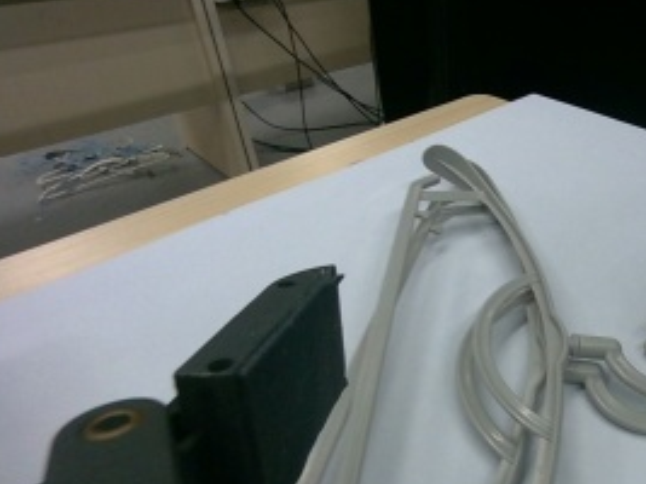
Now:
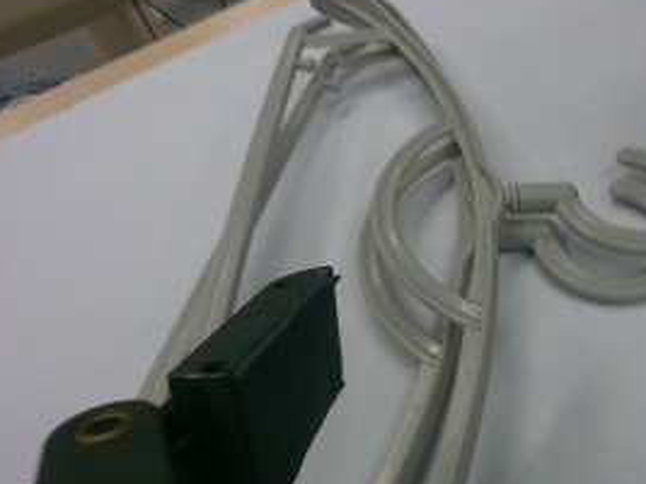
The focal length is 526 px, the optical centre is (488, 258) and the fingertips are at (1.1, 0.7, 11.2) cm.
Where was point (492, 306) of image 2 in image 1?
[559, 423]
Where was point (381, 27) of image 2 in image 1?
[477, 190]
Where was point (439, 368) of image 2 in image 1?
[515, 465]
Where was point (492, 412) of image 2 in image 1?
out of view
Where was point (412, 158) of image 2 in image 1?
[504, 299]
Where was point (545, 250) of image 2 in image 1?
[593, 386]
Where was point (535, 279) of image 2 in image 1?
[584, 406]
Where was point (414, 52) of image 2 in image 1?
[501, 213]
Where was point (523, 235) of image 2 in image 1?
[579, 373]
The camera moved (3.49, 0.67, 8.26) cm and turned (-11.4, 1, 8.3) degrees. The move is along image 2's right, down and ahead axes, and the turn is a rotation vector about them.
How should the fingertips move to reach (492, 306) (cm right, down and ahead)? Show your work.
Match in image 1: (559, 423)
Lens distortion: small
With the camera's turn undone = (559, 423) rotated by (11.4, -1, -8.3) degrees = (562, 303)
Disparity in x = 562 - 492 = 70 px
Pixels from centre = 562 - 488 = 74 px
Depth = (focal length * move right - pixels from centre * move ahead) / disparity = (526 * 3.49 - 74 * 8.26) / 70 = (1835.74 - 611.24) / 70 = 1224.5 / 70 = 17.5 cm
Right of the camera = (x - centre x) * depth / focal length = (492 - 488) * 17.5 / 526 = 0.1 cm
Down from the camera = (y - centre y) * depth / focal length = (306 - 258) * 17.5 / 526 = 1.6 cm
From the fingertips = (right, down, depth) - fingertips = (0.1, 1.6, 17.5) - (1.1, 0.7, 11.2) = (-1.0, 0.9, 6.3) cm
Between the fingers? no
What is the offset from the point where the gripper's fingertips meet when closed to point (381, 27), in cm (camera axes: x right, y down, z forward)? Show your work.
Match in image 1: (477, 190)
Lens distortion: small
With the camera's turn undone = (477, 190) rotated by (11.4, -1, -8.3) degrees = (449, 83)
Disparity in x = 449 - 381 = 68 px
Pixels from centre = 449 - 488 = -39 px
Depth = (focal length * move right - pixels from centre * move ahead) / disparity = (526 * 3.49 - (-39) * 8.26) / 68 = (1835.74 - (-322.14)) / 68 = 2157.88 / 68 = 31.7 cm
Right of the camera = (x - centre x) * depth / focal length = (381 - 488) * 31.7 / 526 = -6.4 cm
Down from the camera = (y - centre y) * depth / focal length = (27 - 258) * 31.7 / 526 = -13.9 cm
From the fingertips = (right, down, depth) - fingertips = (-6.4, -13.9, 31.7) - (1.1, 0.7, 11.2) = (-7.5, -14.6, 20.5) cm
Between the fingers? no
